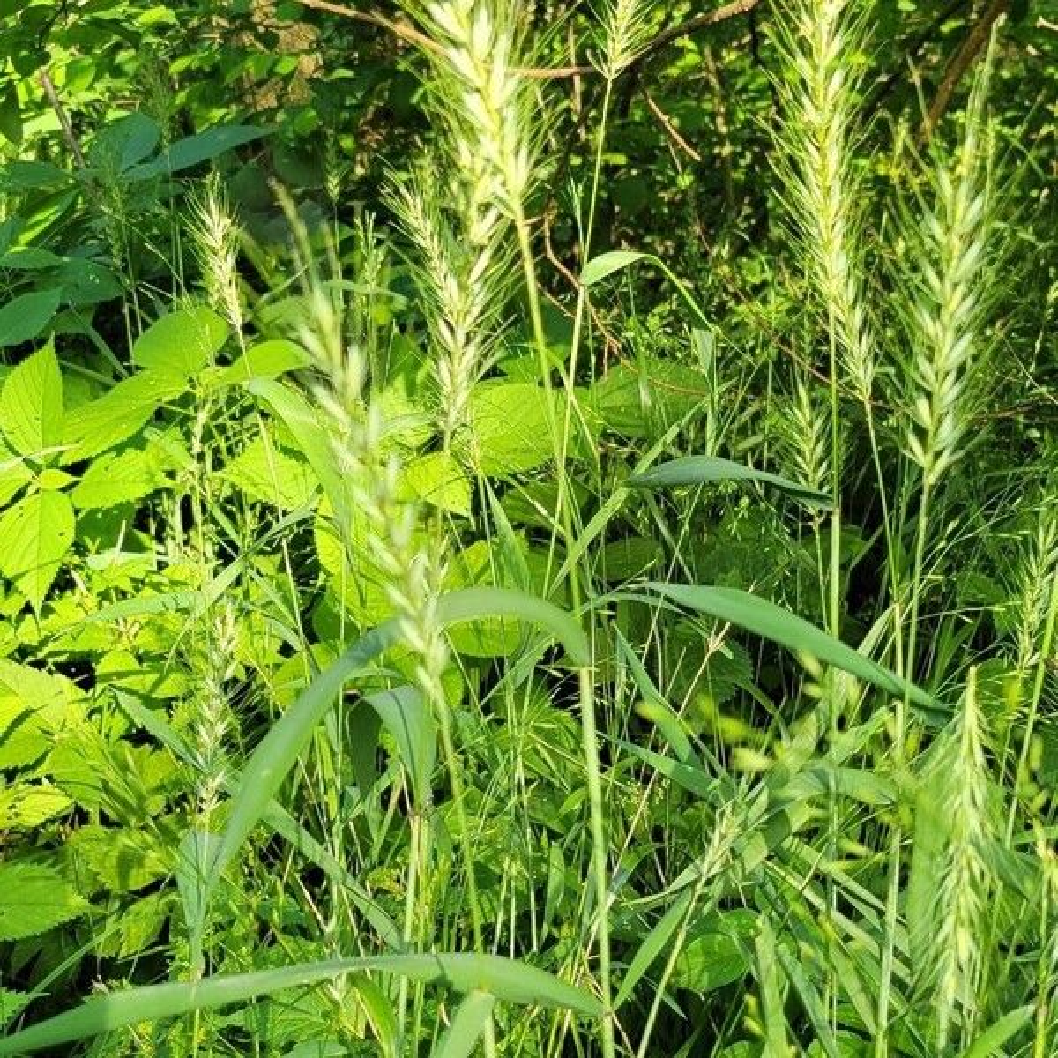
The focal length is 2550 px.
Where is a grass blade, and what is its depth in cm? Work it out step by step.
Pixel: (335, 679)
Endpoints: (208, 880), (526, 595)
Apparent span = √((526 - 208)² + (880 - 595)²) = 427 px
Actual span ≈ 12.0 cm
Depth = focal length · actual span / apparent span = 2550 · 12.0 / 427 = 71.7 cm
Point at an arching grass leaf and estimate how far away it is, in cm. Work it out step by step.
Pixel: (720, 473)
Endpoints: (633, 475), (829, 498)
Apparent span = √((829 - 633)² + (498 - 475)²) = 197 px
Actual span ≈ 6.7 cm
Depth = focal length · actual span / apparent span = 2550 · 6.7 / 197 = 86.7 cm
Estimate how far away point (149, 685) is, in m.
1.26
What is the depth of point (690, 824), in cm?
107.1
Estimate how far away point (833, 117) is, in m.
0.85
